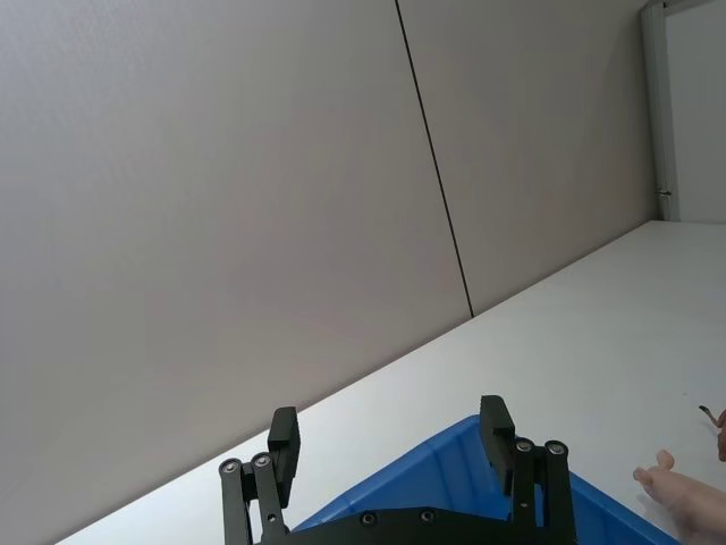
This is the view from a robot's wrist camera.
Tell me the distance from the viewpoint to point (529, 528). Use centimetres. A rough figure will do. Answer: 12
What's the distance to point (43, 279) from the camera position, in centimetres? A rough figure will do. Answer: 42
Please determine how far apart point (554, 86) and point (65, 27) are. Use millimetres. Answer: 619
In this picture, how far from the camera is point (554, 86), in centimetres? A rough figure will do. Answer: 67
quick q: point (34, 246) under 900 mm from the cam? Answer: yes
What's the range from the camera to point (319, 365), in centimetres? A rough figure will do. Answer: 56
